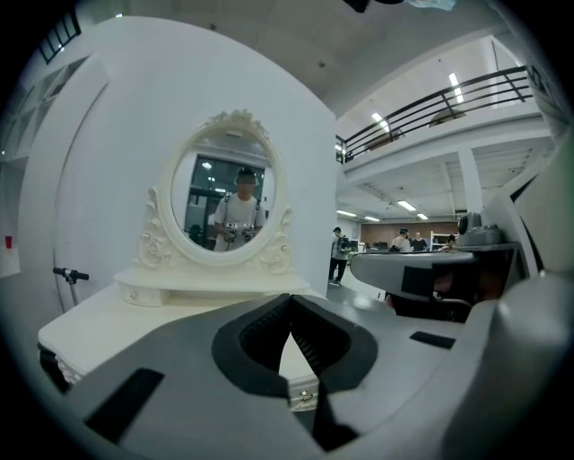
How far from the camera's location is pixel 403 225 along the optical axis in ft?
14.546

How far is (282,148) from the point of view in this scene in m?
0.644

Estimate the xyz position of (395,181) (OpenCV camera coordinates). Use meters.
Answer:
(2.528, -1.091, 2.642)

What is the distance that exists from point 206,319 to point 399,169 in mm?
3053

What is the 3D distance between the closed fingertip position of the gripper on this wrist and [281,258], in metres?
0.516

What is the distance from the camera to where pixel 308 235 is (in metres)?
0.735

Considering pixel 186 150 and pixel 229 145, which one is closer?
pixel 186 150

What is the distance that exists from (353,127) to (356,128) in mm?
102

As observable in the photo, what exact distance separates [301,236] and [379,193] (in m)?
4.062

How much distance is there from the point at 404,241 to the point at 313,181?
2.780 m

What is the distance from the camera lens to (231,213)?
55.9cm

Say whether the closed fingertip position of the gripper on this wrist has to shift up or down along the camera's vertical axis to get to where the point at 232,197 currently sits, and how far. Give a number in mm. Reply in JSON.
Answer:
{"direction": "up", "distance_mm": 184}

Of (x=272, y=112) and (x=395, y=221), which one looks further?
(x=395, y=221)

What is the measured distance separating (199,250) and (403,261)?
593 millimetres

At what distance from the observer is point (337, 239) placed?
11.302 feet

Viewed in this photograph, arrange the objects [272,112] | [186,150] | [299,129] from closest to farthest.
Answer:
1. [186,150]
2. [272,112]
3. [299,129]

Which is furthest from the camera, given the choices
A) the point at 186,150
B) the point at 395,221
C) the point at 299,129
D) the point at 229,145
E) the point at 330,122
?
the point at 395,221

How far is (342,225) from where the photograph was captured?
5134 millimetres

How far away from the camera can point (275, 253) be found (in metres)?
0.607

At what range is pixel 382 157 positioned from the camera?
210.4 cm

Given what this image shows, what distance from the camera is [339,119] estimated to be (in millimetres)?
3841

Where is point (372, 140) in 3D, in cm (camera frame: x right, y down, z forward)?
(189.4, -194.5, 246.0)

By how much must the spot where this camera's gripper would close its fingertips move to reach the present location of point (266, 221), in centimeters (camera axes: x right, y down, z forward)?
(-10.6, -7.9, 49.7)

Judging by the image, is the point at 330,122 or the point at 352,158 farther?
the point at 352,158

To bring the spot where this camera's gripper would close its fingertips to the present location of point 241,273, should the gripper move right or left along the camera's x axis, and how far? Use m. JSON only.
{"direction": "left", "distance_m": 0.208}

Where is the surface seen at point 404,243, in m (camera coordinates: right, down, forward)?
(2.390, 0.348, 2.272)

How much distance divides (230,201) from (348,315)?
592 mm
